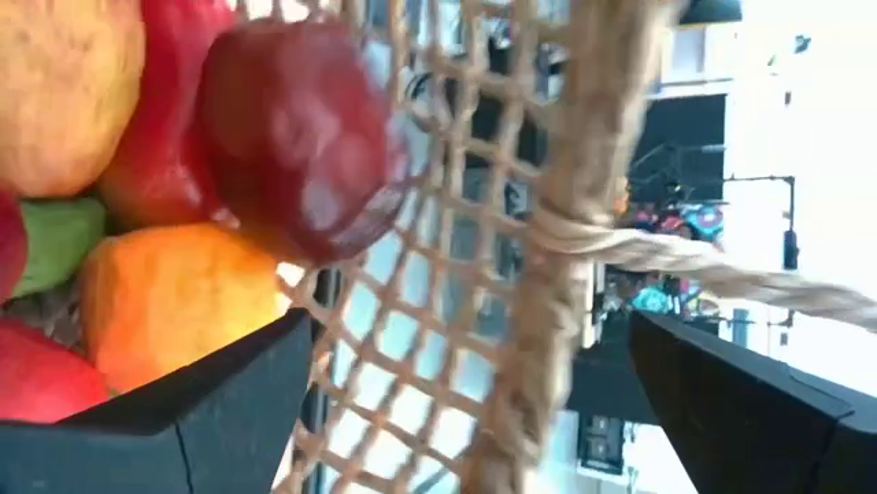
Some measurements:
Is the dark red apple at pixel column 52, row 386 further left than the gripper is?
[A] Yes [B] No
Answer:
[A] Yes
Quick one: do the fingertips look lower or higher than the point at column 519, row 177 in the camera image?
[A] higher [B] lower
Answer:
[B] lower
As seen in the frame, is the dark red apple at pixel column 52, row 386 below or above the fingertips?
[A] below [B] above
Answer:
[A] below
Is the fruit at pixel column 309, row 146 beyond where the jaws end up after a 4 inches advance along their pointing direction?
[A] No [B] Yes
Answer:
[A] No
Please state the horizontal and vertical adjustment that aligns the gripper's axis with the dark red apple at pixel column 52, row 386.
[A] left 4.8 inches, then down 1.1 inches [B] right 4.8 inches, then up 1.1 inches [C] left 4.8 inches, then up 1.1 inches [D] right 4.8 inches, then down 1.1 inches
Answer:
[A] left 4.8 inches, then down 1.1 inches
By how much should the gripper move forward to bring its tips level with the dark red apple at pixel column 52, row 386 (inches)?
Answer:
0.4 inches
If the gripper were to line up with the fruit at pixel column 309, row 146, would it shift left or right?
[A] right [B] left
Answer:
[B] left
